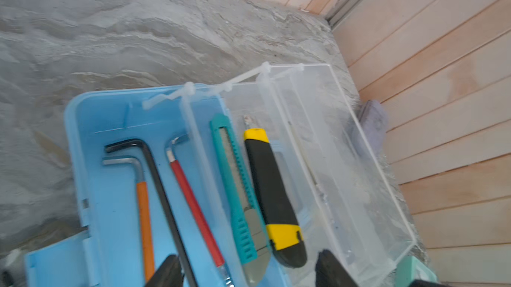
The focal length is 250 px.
remaining end effector advance to the yellow-black utility knife at x=276, y=208 = 13.3cm
the yellow-black utility knife at x=276, y=208 L/R of the gripper = right
